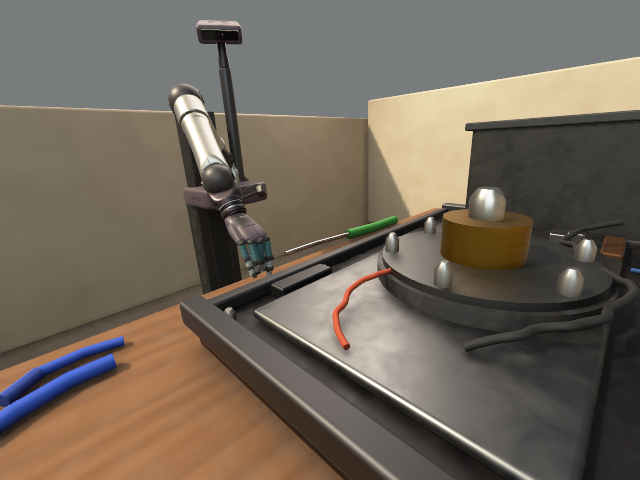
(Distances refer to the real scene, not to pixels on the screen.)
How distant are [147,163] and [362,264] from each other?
6.867 feet

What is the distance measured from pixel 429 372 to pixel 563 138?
0.847m

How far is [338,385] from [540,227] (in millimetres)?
848

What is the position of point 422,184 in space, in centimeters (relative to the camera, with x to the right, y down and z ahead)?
(116.9, -63.3, 347.8)

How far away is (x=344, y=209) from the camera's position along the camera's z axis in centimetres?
381.6

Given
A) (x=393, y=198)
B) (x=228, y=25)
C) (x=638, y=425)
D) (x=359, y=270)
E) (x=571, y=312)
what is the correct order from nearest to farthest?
(x=638, y=425)
(x=571, y=312)
(x=359, y=270)
(x=228, y=25)
(x=393, y=198)

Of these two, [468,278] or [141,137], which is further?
[141,137]

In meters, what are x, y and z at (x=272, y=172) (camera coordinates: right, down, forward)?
(-0.460, -0.654, 2.957)

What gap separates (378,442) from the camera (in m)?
0.257

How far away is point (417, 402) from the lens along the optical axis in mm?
323

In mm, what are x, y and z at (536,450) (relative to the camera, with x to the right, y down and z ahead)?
(191, 185, 269)

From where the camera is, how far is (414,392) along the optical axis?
13.24 inches

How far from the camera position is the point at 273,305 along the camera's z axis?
0.534 m

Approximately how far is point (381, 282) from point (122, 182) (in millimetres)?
2167

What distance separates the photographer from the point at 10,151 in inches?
67.00

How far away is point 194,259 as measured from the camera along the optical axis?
2565 millimetres

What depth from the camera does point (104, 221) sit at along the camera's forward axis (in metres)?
2.071

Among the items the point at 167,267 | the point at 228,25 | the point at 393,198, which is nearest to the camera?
the point at 228,25

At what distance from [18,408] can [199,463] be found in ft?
0.906

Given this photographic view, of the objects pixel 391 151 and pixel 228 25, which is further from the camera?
pixel 391 151

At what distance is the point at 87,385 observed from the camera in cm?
47.5

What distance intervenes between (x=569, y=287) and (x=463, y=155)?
302.6 cm
